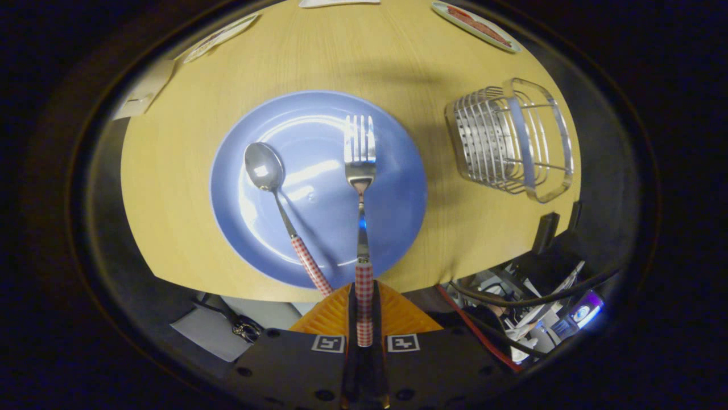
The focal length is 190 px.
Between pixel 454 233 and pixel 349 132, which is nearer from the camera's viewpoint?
pixel 349 132

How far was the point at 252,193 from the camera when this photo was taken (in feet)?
0.534

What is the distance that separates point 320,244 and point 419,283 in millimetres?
146

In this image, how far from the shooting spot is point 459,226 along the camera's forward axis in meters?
0.205

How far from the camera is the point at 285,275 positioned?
0.174m

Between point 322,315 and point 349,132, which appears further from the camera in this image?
point 349,132

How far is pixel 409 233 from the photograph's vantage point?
6.94 inches

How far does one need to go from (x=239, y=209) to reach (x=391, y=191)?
6.26 inches

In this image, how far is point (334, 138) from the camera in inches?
6.15

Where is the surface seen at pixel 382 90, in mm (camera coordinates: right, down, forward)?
(14, -141, 150)

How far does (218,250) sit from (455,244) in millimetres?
319

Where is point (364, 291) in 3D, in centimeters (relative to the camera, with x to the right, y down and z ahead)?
(-0.2, 5.7, 10.8)

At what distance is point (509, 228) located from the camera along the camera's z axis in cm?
21.6

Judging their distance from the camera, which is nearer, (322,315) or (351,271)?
(322,315)

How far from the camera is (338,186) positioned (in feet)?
0.560

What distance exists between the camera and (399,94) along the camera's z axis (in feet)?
0.501

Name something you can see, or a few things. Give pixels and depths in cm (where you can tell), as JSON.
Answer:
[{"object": "fork", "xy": [361, 170], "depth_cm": 15.8}, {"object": "wire cutlery holder", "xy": [509, 142]}, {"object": "spoon", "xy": [273, 187], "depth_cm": 16.0}, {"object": "blue plate", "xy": [398, 188], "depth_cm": 17.3}, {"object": "round wooden table", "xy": [182, 199]}]

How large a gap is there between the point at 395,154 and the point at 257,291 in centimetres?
28.1
